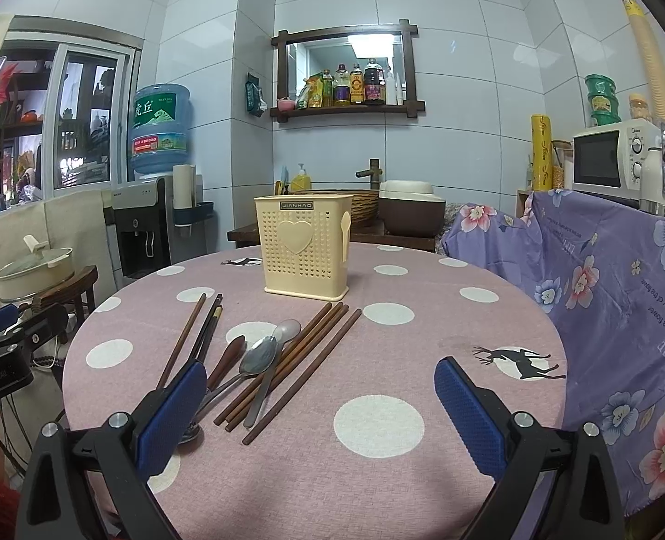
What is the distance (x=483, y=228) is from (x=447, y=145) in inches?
24.06

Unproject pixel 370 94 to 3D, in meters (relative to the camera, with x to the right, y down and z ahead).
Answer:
(0.180, -0.805, 1.117)

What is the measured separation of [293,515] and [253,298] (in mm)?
351

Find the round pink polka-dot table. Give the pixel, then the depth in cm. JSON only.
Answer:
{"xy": [412, 351], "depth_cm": 29.6}

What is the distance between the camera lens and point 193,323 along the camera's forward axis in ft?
1.16

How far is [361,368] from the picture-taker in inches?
10.59

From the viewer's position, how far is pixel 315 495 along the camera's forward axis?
0.444 feet

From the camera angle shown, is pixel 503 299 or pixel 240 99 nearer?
pixel 503 299

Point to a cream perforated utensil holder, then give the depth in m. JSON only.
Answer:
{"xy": [303, 249], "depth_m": 0.419}

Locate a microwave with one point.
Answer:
(605, 157)

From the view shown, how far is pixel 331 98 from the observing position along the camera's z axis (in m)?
1.21

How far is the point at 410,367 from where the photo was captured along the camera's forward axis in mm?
268

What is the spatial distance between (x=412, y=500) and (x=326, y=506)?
0.05 m

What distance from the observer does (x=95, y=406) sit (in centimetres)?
17.3

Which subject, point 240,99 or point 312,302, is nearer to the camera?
point 312,302

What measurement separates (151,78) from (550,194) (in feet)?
6.30

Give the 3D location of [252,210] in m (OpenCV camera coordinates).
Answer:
(-0.375, -0.285, 1.283)

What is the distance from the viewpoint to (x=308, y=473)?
0.499ft

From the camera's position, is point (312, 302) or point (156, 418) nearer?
point (156, 418)

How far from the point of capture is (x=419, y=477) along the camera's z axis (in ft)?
0.47
